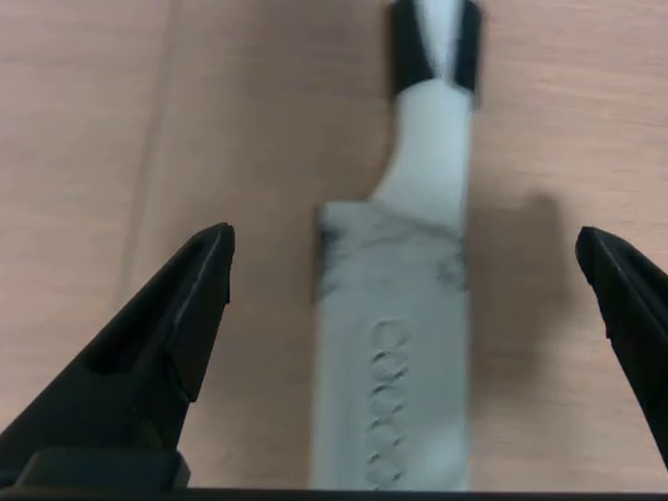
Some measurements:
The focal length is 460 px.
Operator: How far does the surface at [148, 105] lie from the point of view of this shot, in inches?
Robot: 6.8 in
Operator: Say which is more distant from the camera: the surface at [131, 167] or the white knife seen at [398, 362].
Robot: the surface at [131, 167]
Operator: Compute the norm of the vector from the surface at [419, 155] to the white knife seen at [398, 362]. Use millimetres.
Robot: 66 mm
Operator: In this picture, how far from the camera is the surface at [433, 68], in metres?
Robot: 0.152 m
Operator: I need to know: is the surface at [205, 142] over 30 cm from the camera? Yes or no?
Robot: no
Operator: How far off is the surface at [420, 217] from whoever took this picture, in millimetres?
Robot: 144 mm
